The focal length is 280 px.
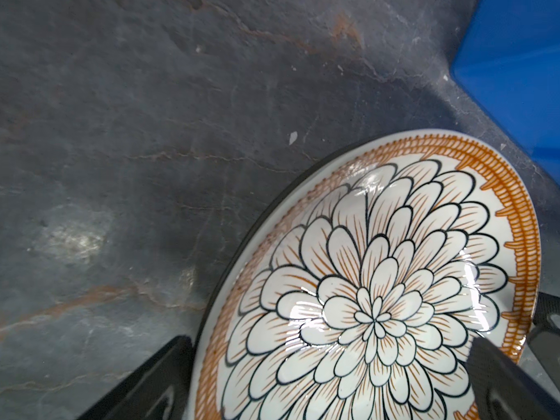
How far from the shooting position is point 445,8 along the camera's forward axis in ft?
0.474

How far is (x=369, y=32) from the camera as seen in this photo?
138 millimetres

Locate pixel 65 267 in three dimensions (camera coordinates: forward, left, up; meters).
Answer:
(0.131, 0.085, -0.021)

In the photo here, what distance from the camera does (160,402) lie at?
0.091 meters

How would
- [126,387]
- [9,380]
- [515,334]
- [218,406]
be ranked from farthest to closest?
[515,334] → [9,380] → [218,406] → [126,387]

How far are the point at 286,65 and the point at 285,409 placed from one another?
0.531 ft

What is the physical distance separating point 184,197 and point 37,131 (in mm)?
53

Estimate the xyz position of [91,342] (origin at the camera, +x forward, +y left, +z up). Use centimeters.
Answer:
(14.1, 8.1, -5.4)

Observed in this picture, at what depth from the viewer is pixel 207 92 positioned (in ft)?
0.418

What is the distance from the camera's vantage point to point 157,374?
86 millimetres

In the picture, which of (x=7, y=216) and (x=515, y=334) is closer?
(x=7, y=216)

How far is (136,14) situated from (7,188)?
77 millimetres

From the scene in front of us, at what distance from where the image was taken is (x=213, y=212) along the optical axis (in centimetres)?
14.0

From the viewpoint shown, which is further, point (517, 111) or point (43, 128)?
point (517, 111)

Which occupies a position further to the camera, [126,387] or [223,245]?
[223,245]

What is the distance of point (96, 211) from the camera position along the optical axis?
129 millimetres

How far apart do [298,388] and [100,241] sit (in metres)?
0.116

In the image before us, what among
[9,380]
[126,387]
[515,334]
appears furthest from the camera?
[515,334]

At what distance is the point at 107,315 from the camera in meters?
0.140

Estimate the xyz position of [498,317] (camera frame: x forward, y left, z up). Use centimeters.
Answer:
(16.6, -14.7, -6.8)

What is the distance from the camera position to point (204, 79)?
12.6 cm

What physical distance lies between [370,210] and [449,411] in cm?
14.0

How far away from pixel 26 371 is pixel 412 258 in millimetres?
188
